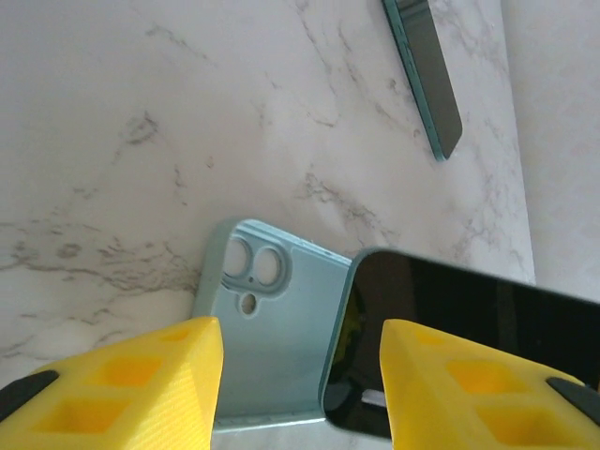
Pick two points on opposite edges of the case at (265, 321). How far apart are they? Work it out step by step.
True span ≈ 7.9 cm
Endpoints: (247, 428), (281, 229)
Span in the image = √((281 - 247)² + (428 - 229)²) = 202 px
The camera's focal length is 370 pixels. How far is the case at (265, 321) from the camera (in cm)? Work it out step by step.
Distance from the camera = focal length · true span / span in the image = 370 · 7.9 / 202 = 14.5 cm
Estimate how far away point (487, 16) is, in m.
0.529
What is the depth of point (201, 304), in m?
0.130
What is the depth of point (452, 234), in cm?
32.4
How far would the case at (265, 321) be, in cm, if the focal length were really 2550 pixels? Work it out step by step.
Distance from the camera = focal length · true span / span in the image = 2550 · 7.9 / 202 = 99.7 cm
